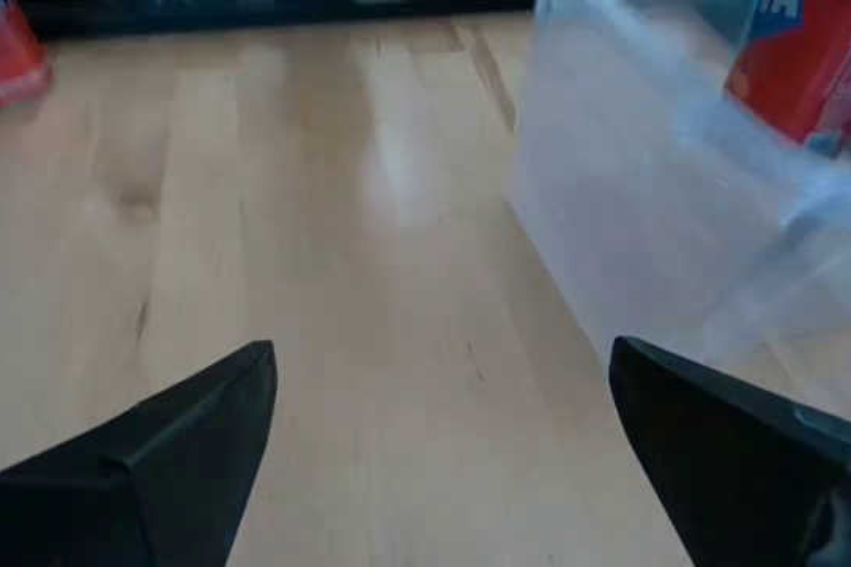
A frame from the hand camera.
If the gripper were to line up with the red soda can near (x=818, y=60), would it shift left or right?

Right

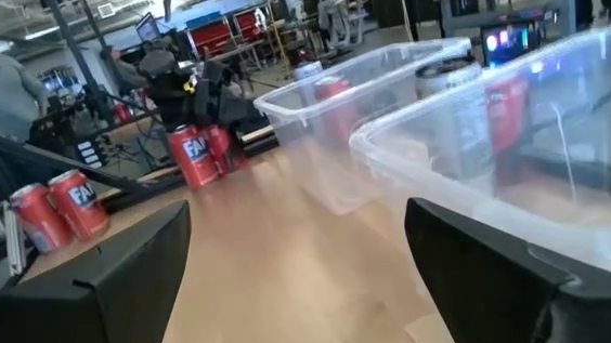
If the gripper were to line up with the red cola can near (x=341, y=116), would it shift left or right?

Right

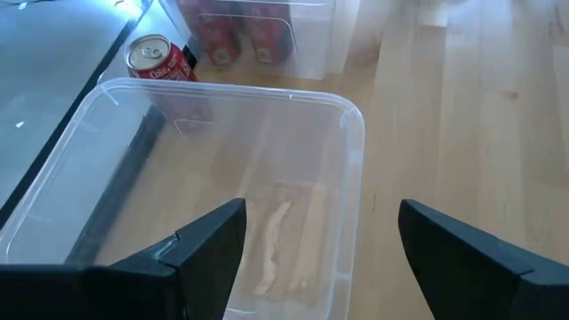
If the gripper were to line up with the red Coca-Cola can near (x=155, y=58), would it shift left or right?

Left

